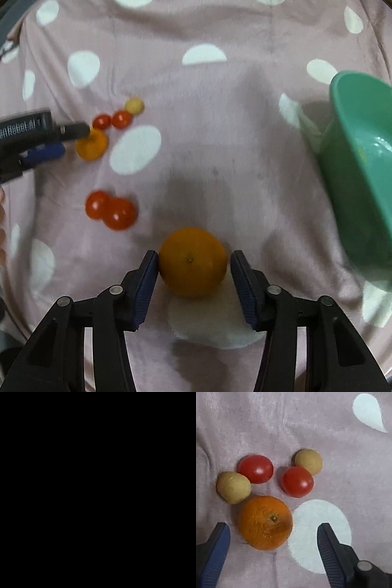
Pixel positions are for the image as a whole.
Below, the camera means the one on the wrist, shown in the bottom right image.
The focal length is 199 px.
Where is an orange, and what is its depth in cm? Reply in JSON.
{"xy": [265, 523], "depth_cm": 13.2}
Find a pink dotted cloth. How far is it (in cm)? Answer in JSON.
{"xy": [243, 411], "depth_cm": 16.0}
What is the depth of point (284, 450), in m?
0.187
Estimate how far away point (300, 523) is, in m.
0.174
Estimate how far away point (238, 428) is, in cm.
16.5
